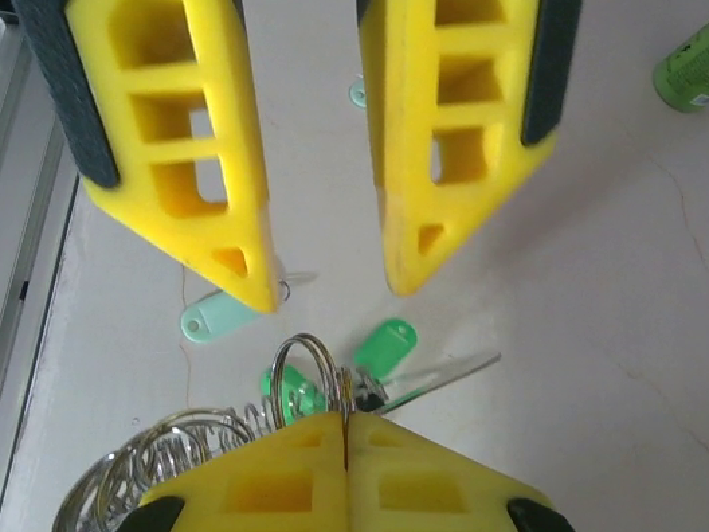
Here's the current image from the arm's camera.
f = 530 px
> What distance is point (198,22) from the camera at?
7.0 cm
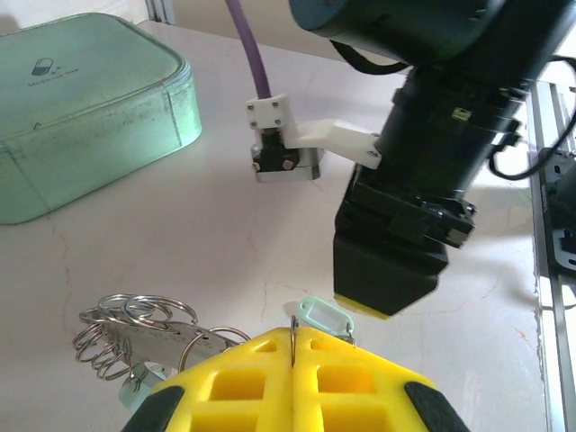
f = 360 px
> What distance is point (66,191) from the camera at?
35.4 cm
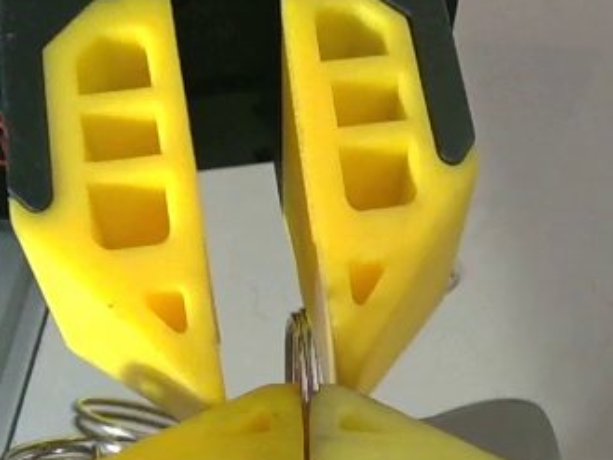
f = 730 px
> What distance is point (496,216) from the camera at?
45.3 cm
